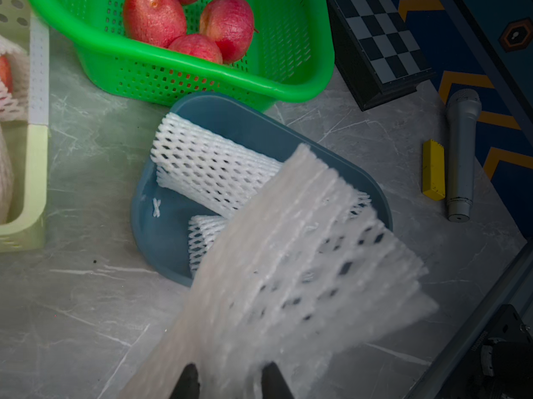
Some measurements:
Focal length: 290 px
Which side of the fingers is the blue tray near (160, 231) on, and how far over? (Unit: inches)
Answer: left 2.6 inches
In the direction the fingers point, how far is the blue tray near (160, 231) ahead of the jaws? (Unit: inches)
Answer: 6.6 inches
